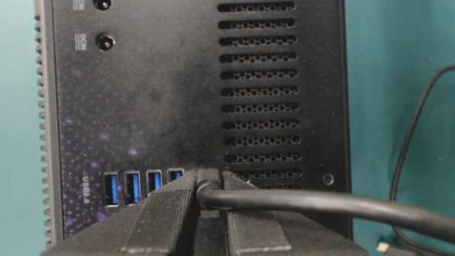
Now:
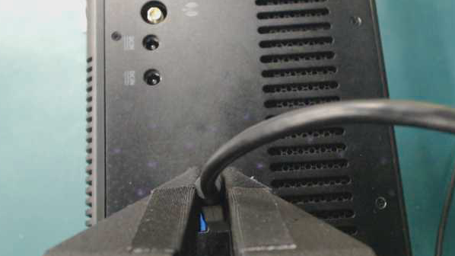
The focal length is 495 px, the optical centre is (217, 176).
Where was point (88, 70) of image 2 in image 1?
[36, 30]
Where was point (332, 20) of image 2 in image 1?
out of view
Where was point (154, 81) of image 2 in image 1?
[106, 44]
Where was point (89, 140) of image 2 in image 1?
[41, 107]
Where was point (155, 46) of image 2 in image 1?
[107, 5]
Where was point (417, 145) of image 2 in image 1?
[386, 72]
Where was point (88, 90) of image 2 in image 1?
[37, 52]
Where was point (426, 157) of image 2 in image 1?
[394, 85]
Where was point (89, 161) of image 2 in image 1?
[42, 129]
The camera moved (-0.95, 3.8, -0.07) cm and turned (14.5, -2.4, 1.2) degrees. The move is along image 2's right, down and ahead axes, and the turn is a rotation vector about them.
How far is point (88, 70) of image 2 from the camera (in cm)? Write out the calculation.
Same point in image 1: (36, 30)
Lens distortion: small
Corrected for the turn = (36, 30) rotated by (-14.5, 2.4, -1.2) degrees = (64, 164)
Shift in y = 164 - 70 = 94 px
Pixels from centre = 164 - 176 = -12 px
Depth = (focal length * move down - pixels from centre * move ahead) / shift = (495 * 3.8 - (-12) * (-0.07)) / 94 = (1881 - 0.84) / 94 = 1880.16 / 94 = 20.0 cm
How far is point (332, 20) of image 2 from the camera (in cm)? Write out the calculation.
Same point in image 1: out of view, so can't triangulate
Depth by eye ≈ 20.0 cm
